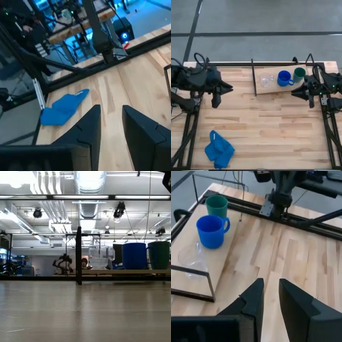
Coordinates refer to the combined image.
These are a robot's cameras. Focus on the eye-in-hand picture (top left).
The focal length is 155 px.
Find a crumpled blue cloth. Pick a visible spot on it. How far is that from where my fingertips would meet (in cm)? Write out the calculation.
Where the fingertips would meet: pixel (115, 111), depth ≈ 10.9 cm
Crumpled blue cloth: pixel (63, 109), depth ≈ 63.4 cm
Ahead = object depth - fingertip depth = 63.4 - 10.9 = 52.5 cm
Right of the fingertips ≈ -16.3 cm
Down from the fingertips ≈ 7.8 cm
Total distance = sqrt(ahead^2 + right^2 + down^2) = sqrt(52.5^2 + (-16.3)^2 + 7.8^2) = 55.5 cm
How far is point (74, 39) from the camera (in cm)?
193.2
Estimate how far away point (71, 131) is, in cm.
6.7
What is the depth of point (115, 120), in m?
0.50
